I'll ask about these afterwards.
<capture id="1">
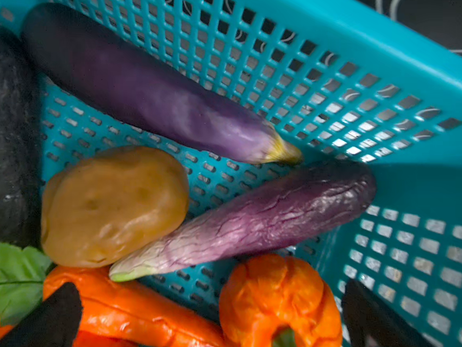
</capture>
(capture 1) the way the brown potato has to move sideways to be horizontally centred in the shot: right.
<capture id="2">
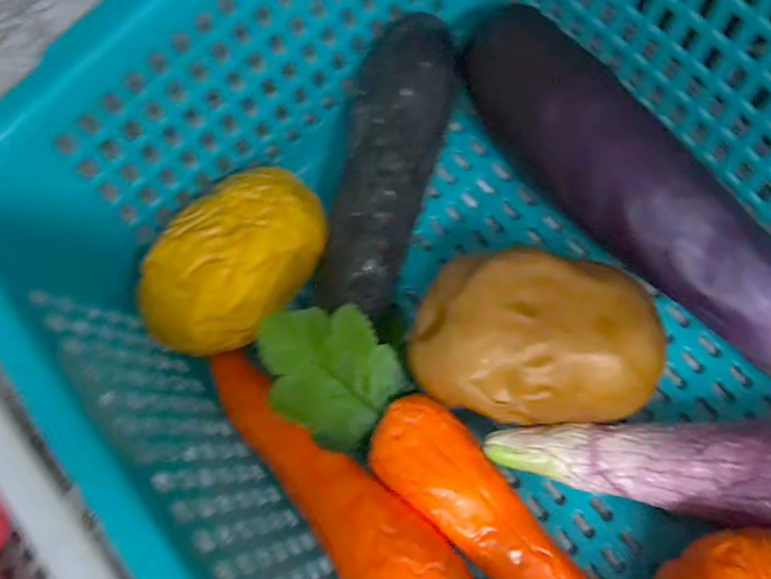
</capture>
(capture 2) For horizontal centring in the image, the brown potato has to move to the left.
